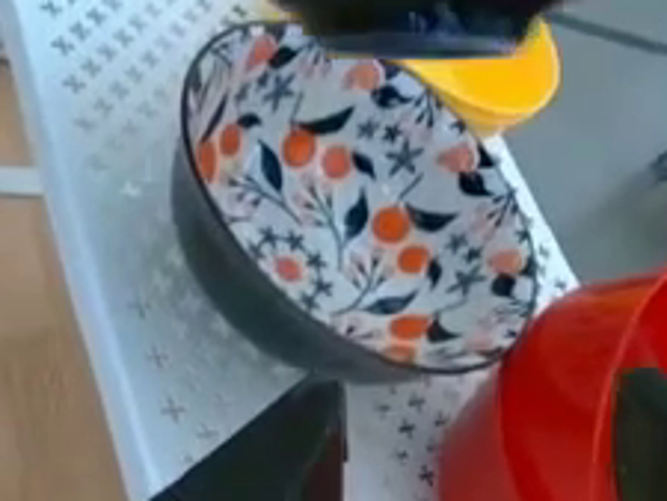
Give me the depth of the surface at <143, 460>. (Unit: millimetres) Somewhere near 249 mm.
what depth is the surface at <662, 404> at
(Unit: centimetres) 9.4 cm.
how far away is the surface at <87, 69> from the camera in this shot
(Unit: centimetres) Around 31.3 cm.
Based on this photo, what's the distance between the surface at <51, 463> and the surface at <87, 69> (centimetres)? Around 15.9 cm.
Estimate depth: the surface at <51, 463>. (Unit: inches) The depth is 15.0 in.
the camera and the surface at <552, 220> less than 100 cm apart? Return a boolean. false
